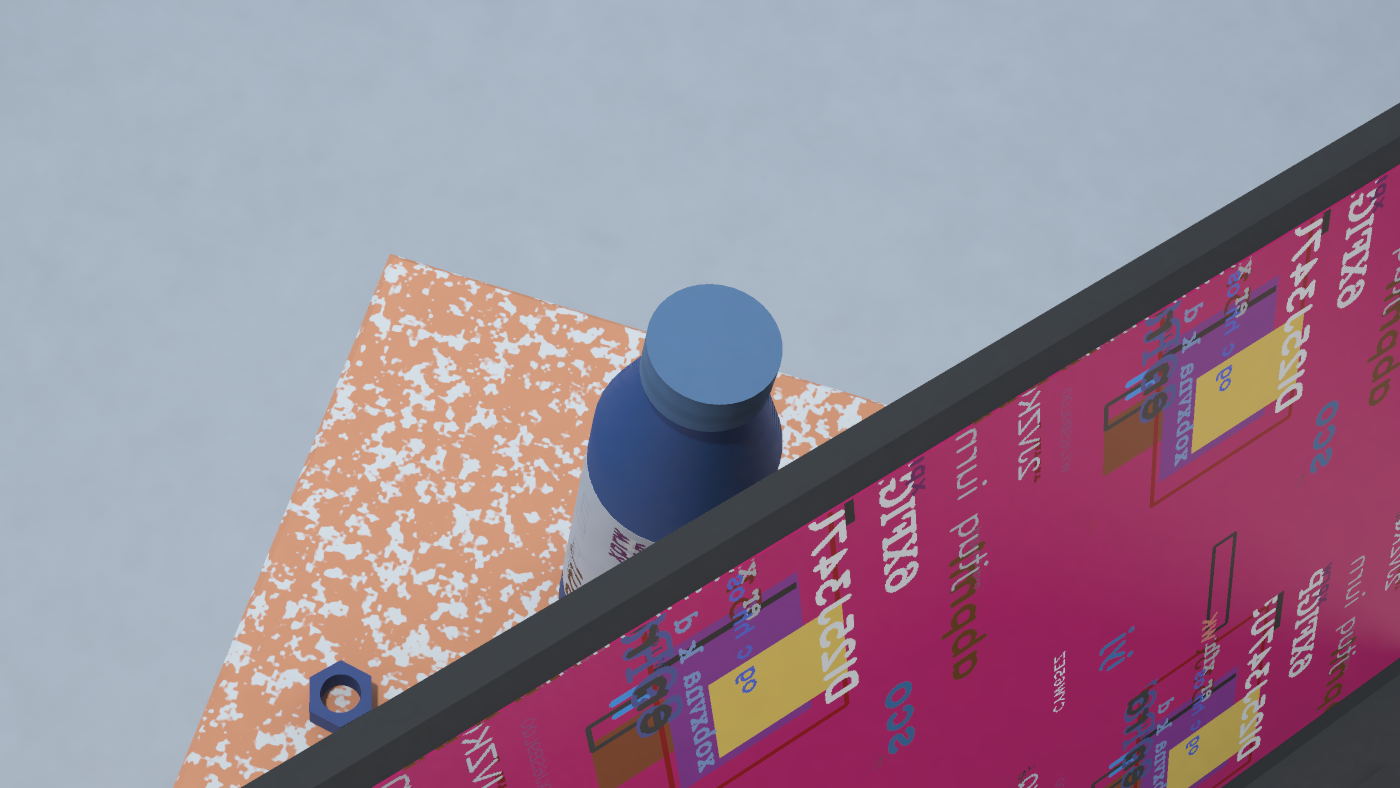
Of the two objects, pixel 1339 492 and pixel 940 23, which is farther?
pixel 940 23

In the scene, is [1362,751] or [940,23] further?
[940,23]

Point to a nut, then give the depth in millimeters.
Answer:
(333, 679), 564 millimeters

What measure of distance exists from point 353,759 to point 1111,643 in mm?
202

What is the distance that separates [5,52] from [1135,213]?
0.96 meters

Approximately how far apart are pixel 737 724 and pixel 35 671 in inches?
47.88

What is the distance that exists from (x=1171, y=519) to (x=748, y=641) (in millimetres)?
121

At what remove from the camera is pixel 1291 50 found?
6.410ft

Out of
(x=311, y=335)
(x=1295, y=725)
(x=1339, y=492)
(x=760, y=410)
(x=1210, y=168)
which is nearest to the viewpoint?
(x=760, y=410)

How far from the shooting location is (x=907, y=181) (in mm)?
1828

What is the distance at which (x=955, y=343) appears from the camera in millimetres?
1759

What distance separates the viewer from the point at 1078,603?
18.56 inches

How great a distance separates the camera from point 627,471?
49.1cm

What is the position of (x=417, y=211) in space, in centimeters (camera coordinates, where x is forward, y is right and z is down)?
(174.8, -23.0, -14.9)

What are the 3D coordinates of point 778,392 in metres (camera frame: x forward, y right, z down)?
(0.629, 0.023, 0.000)

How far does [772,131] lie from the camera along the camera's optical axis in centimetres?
183.3

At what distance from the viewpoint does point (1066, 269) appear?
1.81 m

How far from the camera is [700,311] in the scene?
1.541 feet
